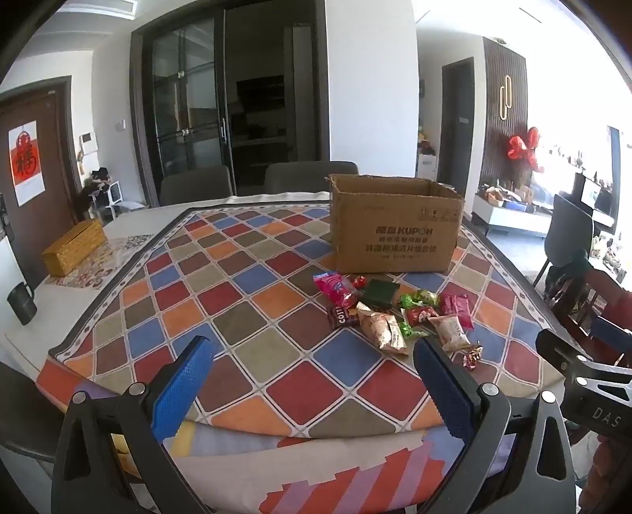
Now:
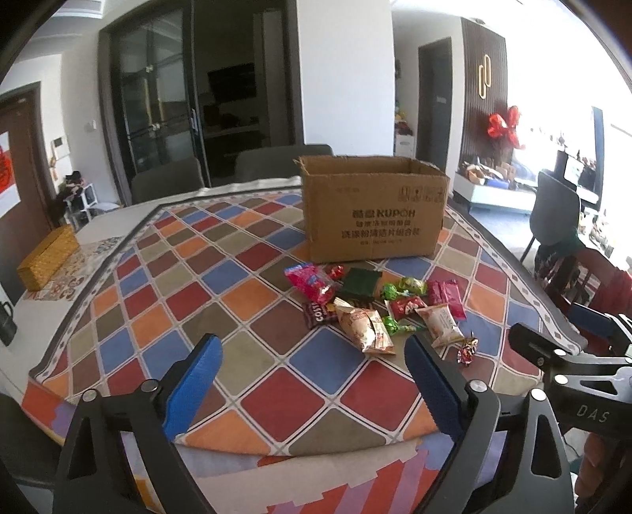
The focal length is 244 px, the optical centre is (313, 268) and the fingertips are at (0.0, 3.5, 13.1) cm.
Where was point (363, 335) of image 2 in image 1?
[381, 334]
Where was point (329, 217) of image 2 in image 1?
[355, 231]
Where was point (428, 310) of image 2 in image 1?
[439, 319]
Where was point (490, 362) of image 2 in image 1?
[493, 368]
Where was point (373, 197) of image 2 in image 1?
[395, 215]
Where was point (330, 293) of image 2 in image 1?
[352, 299]
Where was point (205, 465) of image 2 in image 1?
[227, 444]
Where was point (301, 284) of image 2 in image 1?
[328, 289]
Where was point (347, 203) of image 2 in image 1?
[371, 220]
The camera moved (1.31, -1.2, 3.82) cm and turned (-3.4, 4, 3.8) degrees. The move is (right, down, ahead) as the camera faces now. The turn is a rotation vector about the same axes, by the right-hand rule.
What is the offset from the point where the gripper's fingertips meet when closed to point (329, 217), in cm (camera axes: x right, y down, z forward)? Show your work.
Match in image 1: (355, 231)
Lens distortion: small
Corrected for the turn = (355, 231) rotated by (3.4, -4, -3.8) degrees = (335, 214)
Disparity in x = 335 − 329 = 6 px, too small to triangulate
Depth by eye ≈ 34.5 cm
Right of the camera ≈ 2.4 cm
Down from the camera ≈ -7.4 cm
From the fingertips = (right, down, depth) − fingertips = (2.4, -7.4, 34.5) − (0.0, 3.5, 13.1) = (2.4, -10.9, 21.4) cm
Would closing now pinch that exact spot? no
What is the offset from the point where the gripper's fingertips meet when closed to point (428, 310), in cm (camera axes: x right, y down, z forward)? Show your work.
Match in image 1: (439, 319)
Lens distortion: too large to triangulate
Depth by eye ≈ 27.7 cm
Right of the camera ≈ 14.4 cm
Down from the camera ≈ 5.2 cm
From the fingertips = (right, down, depth) − fingertips = (14.4, 5.2, 27.7) − (0.0, 3.5, 13.1) = (14.4, 1.7, 14.6) cm
Would closing now pinch that exact spot? no
